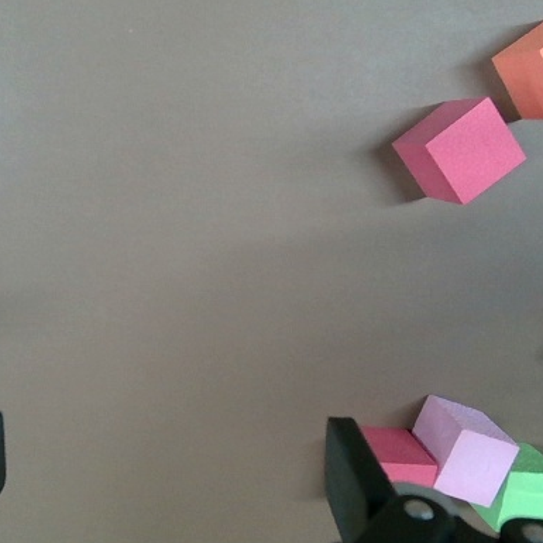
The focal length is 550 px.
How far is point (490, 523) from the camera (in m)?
0.496
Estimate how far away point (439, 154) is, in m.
0.414
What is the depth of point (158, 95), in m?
0.444
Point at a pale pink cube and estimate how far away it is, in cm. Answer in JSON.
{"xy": [473, 453], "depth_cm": 46.9}
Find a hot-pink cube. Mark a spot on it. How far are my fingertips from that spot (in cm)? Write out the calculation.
Where the fingertips would meet: pixel (166, 444), depth ≈ 16.4 cm
Hot-pink cube: pixel (460, 147), depth ≈ 41.4 cm
Ahead = object depth − fingertip depth = 41.4 − 16.4 = 25.0 cm
Right of the fingertips ≈ 20.8 cm
Down from the fingertips ≈ -13.1 cm
Straight-line distance = √(ahead² + right² + down²) = √(25.0² + 20.8² + (-13.1)²) = 35.1 cm
